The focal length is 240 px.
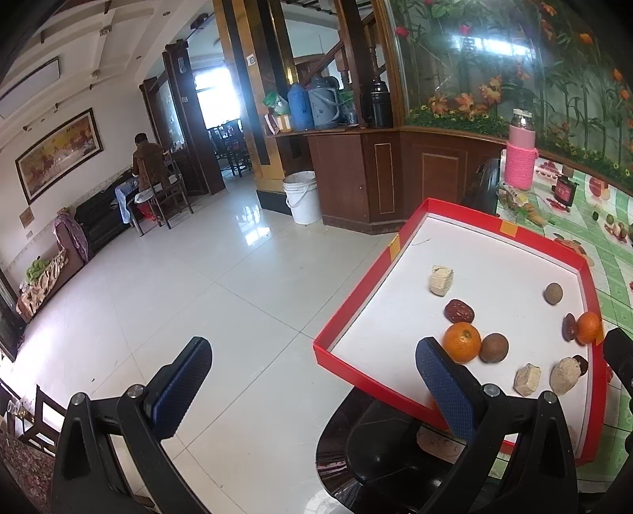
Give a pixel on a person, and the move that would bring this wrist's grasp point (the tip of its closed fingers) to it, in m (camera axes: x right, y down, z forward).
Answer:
(146, 166), offset (-1.939, -1.198, 2.012)

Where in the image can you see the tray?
(356,308)

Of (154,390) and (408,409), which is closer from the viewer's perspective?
(154,390)

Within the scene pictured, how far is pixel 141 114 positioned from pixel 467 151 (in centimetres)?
507.0

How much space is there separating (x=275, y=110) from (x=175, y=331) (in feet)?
5.472

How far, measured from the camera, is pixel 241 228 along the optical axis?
2.144m

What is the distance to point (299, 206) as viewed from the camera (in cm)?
187.9

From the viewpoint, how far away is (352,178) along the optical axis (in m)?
1.483

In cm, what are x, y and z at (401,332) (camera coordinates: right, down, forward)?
(7.2, 5.4, 18.9)

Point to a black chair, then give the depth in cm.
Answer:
(379,446), 12.8 cm

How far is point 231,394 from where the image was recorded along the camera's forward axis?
0.929 m

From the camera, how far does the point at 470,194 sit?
0.413 meters

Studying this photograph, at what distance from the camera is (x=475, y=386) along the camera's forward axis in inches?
2.53

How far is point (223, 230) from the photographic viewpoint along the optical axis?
2.185 metres

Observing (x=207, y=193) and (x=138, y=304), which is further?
(x=207, y=193)

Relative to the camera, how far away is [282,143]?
1.802 metres

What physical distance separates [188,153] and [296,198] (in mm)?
2319

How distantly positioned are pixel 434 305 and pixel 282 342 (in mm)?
1005

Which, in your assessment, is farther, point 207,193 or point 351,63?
point 207,193

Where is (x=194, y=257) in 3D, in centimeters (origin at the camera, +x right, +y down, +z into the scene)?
(-101.8, -8.2, 190.2)
